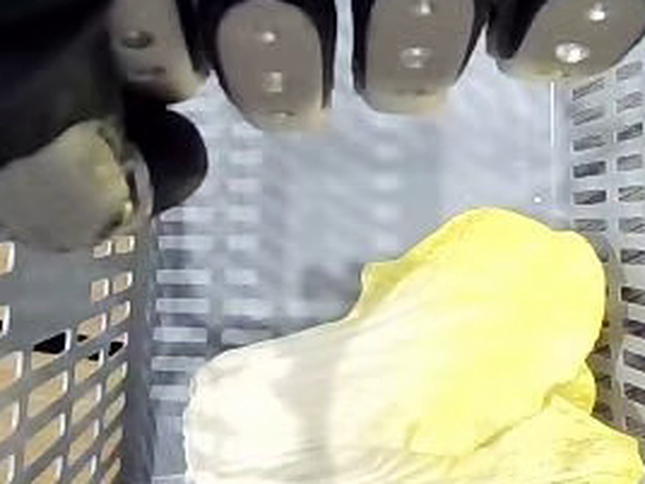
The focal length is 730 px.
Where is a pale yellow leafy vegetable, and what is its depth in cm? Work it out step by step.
Pixel: (451, 386)
Edge pixels: (193, 385), (593, 344)
Apparent span = √((593 − 193)² + (385 − 344)²) = 402 px
Actual span ≈ 16.1 cm
Distance from the camera = focal length × actual span / apparent span = 730 × 16.1 / 402 = 29.2 cm
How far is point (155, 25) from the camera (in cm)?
8.7
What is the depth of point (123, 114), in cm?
9.6
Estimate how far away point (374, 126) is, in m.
0.35
